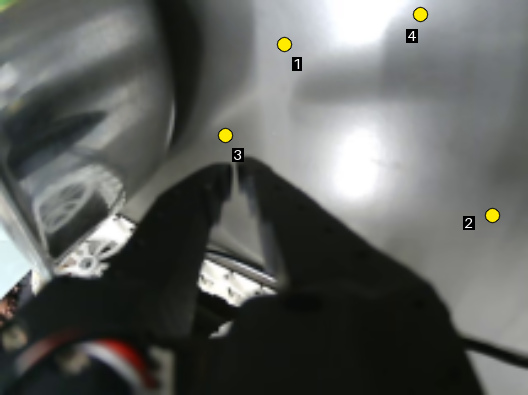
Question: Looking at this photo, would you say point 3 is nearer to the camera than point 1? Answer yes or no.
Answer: no

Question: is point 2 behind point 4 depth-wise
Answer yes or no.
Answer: yes

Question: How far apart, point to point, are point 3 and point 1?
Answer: 63 mm

